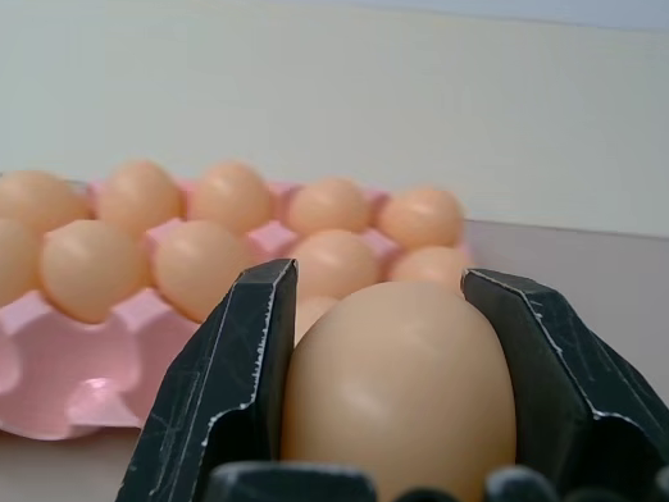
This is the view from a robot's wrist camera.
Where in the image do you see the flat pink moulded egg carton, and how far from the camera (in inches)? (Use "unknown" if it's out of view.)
17,382, 7.0 in
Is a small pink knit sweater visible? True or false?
False
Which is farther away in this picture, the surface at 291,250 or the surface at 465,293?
surface at 291,250
